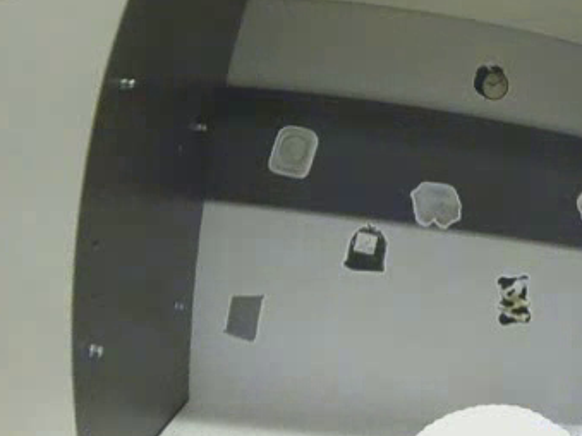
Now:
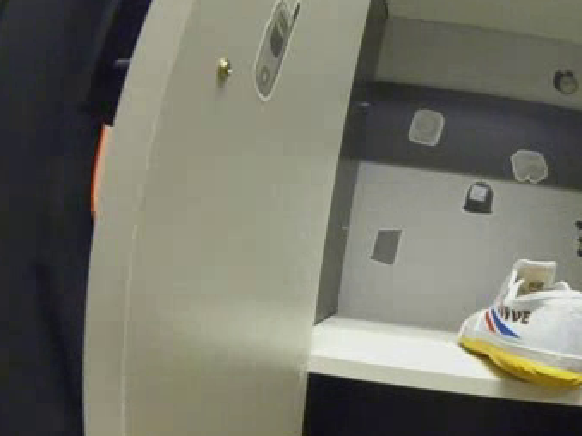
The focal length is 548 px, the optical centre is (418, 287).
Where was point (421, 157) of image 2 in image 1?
[287, 193]
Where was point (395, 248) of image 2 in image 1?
[256, 319]
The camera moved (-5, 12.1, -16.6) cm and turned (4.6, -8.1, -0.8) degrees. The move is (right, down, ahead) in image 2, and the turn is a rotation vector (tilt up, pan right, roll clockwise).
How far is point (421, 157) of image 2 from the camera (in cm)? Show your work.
Same point in image 1: (287, 193)
Lens distortion: too large to triangulate
Estimated depth ≈ 63.5 cm
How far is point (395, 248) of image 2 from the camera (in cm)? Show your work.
Same point in image 1: (256, 319)
Lens distortion: too large to triangulate
Estimated depth ≈ 65.2 cm
